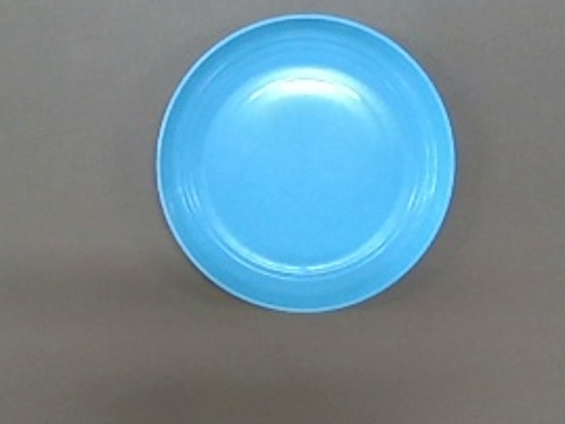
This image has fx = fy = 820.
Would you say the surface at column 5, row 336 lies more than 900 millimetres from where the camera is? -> No.
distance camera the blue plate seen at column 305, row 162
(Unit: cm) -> Around 55.9 centimetres.
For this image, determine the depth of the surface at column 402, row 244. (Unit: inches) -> Roughly 22.0 inches from the viewpoint.
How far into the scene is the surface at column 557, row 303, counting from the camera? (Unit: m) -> Somewhere near 0.587 metres.
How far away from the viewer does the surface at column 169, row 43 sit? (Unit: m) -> The surface at column 169, row 43 sits about 0.548 metres away.
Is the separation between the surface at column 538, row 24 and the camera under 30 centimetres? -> No.
